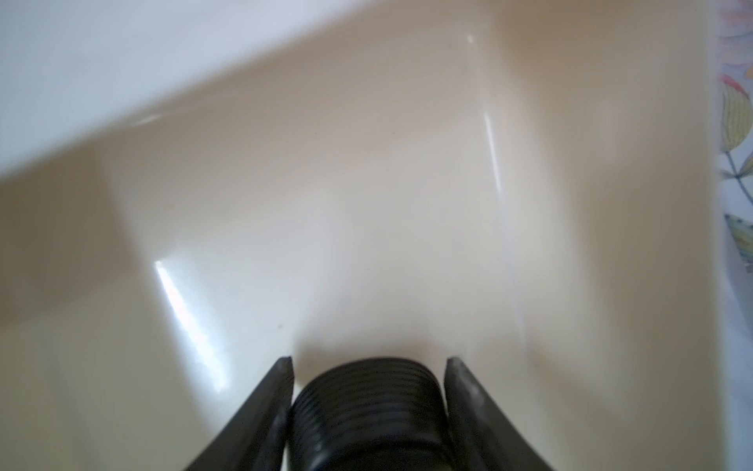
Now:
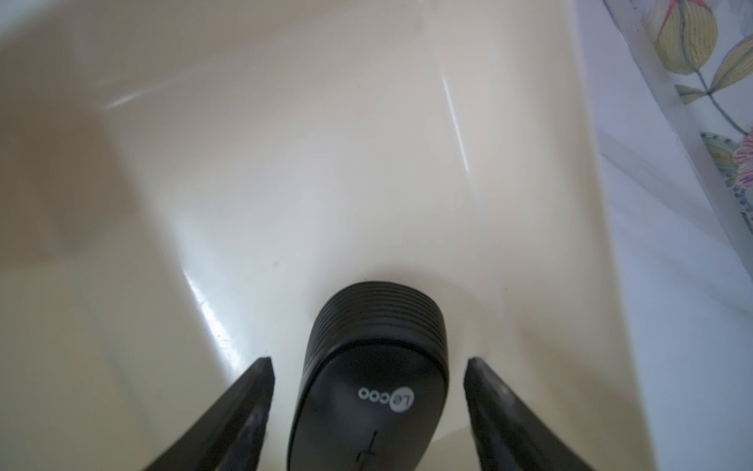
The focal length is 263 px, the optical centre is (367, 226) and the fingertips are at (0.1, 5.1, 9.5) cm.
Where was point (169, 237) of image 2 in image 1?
[160, 299]
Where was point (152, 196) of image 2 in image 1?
[148, 255]
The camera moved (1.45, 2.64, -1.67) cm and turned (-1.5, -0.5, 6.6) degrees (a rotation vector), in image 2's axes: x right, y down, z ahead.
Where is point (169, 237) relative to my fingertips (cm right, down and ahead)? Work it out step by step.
Match in image 1: (160, 299)
Lens distortion: small
Corrected for the turn = (160, 299) rotated by (1.5, 0.5, -6.6) degrees = (175, 314)
Disparity in y = 314 − 237 = 77 px
Pixels from centre = 314 − 226 = 88 px
Depth = (focal length × move down − pixels from centre × move ahead) / disparity = (263 × 2.64 − 88 × (-1.67)) / 77 = (694.32 − (-146.96)) / 77 = 841.28 / 77 = 10.9 cm
Right of the camera = (x − centre x) × depth / focal length = (169 − 367) × 10.9 / 263 = -8.2 cm
Down from the camera = (y − centre y) × depth / focal length = (237 − 226) × 10.9 / 263 = 0.5 cm
From the fingertips = (right, down, depth) − fingertips = (-8.2, 0.5, 10.9) − (0.1, 5.1, 9.5) = (-8.3, -4.6, 1.4) cm
Would the fingertips close on that exact spot? no
